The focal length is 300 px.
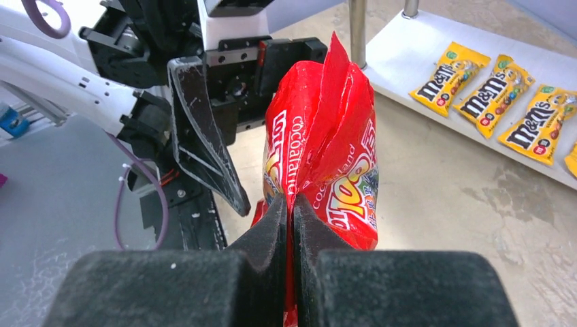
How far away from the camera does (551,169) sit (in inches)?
14.41

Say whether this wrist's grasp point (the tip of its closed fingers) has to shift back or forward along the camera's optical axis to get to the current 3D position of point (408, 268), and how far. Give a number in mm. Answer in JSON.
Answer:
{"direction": "back", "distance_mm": 117}

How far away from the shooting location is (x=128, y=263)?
0.109ft

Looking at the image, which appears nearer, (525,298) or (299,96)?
(299,96)

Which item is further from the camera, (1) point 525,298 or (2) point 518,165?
(2) point 518,165

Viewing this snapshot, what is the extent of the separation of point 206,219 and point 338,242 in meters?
0.448

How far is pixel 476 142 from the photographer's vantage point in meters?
0.473

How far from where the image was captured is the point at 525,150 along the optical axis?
36.8 centimetres

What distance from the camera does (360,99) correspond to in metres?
0.168

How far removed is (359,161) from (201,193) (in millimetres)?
407

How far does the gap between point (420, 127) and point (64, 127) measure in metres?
0.767

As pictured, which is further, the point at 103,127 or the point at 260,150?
the point at 260,150

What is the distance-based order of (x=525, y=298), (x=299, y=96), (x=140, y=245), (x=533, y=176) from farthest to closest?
1. (x=140, y=245)
2. (x=533, y=176)
3. (x=525, y=298)
4. (x=299, y=96)

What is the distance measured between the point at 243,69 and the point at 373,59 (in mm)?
335

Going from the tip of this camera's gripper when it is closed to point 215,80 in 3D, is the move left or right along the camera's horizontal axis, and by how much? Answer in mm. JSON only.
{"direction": "left", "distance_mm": 63}

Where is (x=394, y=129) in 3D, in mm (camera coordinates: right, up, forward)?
(175, 69, 516)

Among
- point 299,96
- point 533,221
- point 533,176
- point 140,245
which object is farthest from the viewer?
point 140,245

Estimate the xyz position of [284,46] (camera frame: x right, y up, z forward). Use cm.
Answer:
(-0.8, 10.3, 24.9)

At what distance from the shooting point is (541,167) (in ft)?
1.226

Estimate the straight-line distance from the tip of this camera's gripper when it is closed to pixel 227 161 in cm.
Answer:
9.4

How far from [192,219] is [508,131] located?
1.607 feet

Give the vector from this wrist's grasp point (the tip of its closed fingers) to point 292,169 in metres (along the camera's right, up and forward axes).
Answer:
(0.001, 0.014, -0.014)

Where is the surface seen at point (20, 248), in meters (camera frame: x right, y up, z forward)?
(-0.502, -0.147, 0.536)

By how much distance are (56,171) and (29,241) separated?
0.490 feet

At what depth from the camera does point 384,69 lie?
0.499 meters

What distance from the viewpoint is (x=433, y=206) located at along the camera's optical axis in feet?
1.439

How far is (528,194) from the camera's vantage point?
42.0 centimetres
